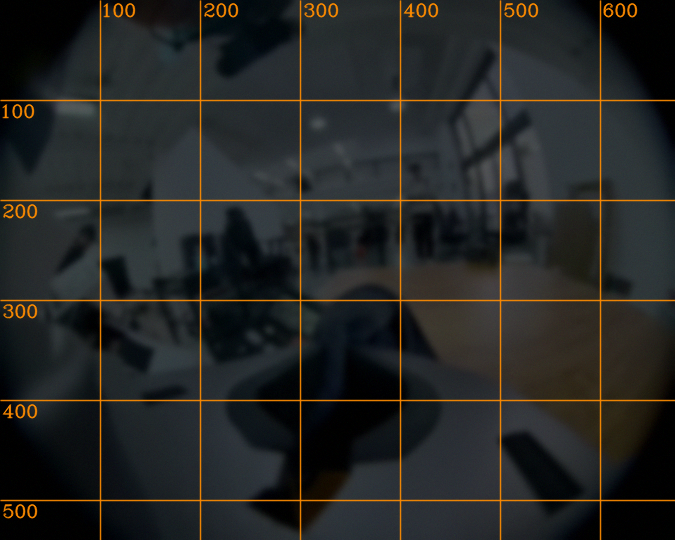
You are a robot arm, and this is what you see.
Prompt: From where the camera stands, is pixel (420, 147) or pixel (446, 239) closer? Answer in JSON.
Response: {"value": "pixel (446, 239)"}

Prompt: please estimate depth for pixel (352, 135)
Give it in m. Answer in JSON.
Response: {"value_m": 5.18}

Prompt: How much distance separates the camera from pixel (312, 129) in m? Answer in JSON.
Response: {"value_m": 4.82}

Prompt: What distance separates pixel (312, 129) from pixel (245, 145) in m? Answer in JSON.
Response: {"value_m": 2.69}

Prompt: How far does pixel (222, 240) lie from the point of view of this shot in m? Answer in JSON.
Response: {"value_m": 2.69}

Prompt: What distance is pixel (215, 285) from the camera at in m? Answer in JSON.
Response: {"value_m": 1.03}

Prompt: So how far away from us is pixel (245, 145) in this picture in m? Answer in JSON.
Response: {"value_m": 4.90}

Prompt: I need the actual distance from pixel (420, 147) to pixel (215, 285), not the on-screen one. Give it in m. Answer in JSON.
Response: {"value_m": 7.57}

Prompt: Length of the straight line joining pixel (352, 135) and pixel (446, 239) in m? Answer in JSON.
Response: {"value_m": 5.49}

